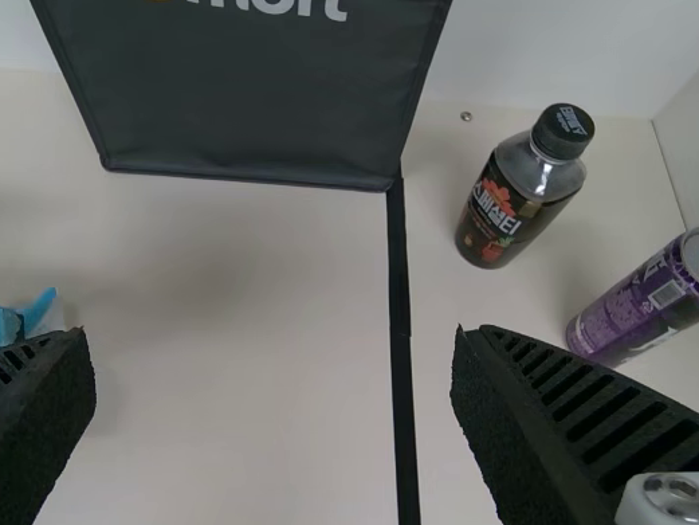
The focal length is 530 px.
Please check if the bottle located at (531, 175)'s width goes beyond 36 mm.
Yes.

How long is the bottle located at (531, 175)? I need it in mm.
165

